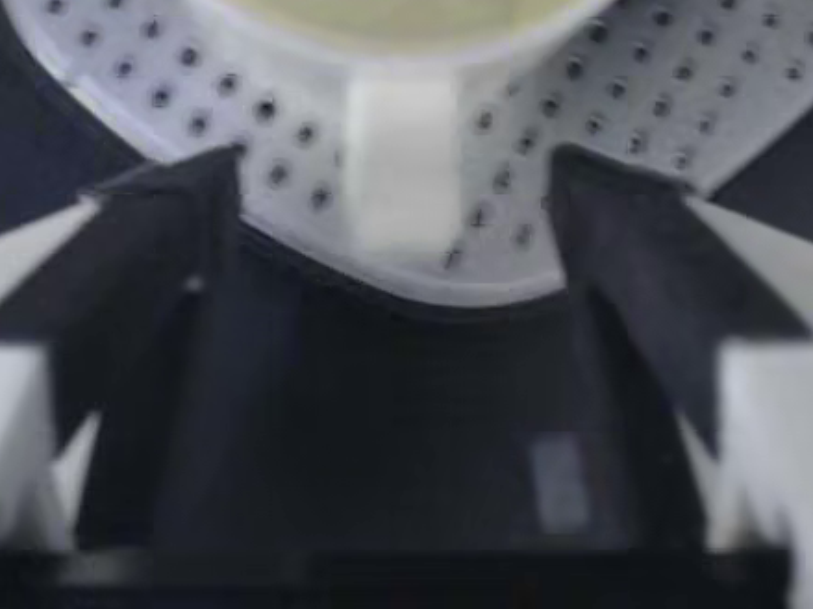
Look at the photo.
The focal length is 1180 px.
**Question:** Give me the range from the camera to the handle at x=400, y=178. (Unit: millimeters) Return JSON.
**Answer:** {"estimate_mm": 149}

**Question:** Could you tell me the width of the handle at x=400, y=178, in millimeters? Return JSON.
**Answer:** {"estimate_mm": 14}

